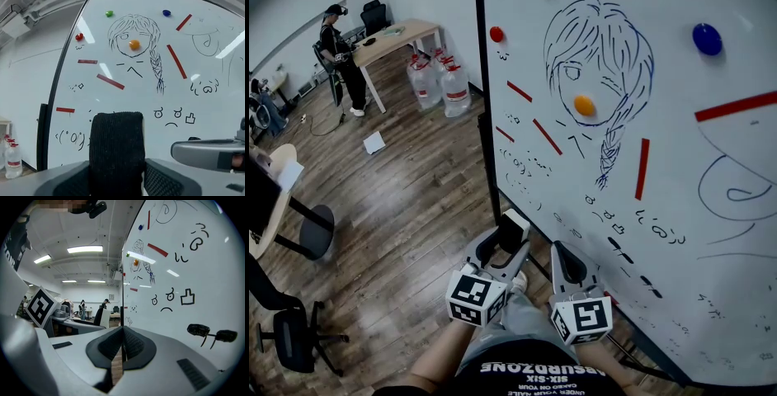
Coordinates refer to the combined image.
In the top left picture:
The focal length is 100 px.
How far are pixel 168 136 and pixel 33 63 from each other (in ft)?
7.781

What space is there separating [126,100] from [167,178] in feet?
0.640

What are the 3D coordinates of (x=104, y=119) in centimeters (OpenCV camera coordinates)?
(-1.7, 1.9, 8.8)

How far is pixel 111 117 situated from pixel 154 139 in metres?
0.167

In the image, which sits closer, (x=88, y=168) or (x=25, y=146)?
(x=88, y=168)

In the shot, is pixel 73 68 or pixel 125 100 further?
pixel 73 68

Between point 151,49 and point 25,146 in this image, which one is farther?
point 25,146

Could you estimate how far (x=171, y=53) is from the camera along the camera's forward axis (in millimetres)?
256

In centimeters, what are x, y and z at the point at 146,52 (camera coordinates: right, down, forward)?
(6.4, -12.3, 26.4)

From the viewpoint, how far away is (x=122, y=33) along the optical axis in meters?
0.288

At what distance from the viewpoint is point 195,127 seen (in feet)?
0.679

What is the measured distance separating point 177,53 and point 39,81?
1902mm

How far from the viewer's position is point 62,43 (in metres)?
1.487

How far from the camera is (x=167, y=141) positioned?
208mm

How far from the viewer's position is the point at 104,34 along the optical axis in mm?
296

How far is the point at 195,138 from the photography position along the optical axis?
0.201m

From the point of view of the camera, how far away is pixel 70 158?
0.725 ft
